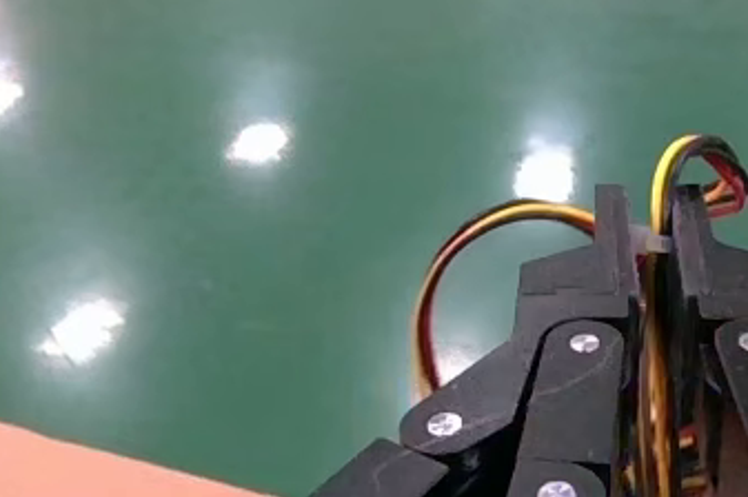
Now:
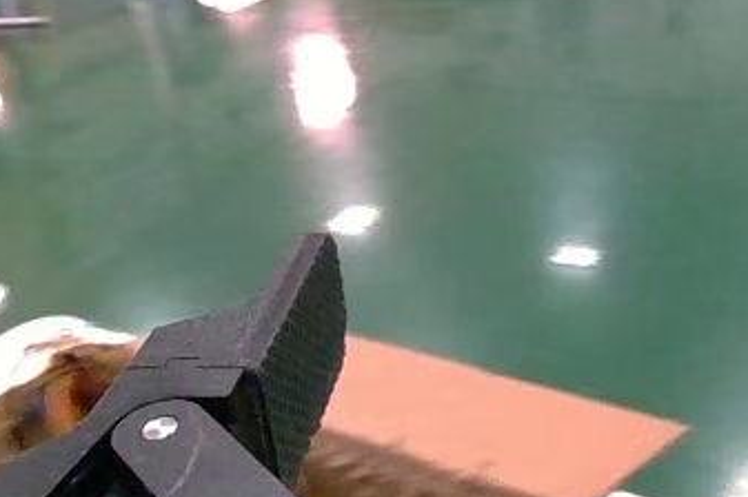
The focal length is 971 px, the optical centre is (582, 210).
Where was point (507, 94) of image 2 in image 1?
out of view
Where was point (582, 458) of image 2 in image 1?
out of view
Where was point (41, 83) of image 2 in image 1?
out of view
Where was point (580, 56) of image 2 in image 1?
out of view
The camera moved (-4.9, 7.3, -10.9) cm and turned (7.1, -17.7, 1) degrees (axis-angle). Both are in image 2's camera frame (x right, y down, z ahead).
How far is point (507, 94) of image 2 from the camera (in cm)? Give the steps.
Match in image 1: out of view, so can't triangulate
Estimated depth ≈ 359.8 cm
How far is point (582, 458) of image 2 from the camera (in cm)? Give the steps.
Match in image 1: out of view, so can't triangulate
Estimated depth ≈ 53.3 cm
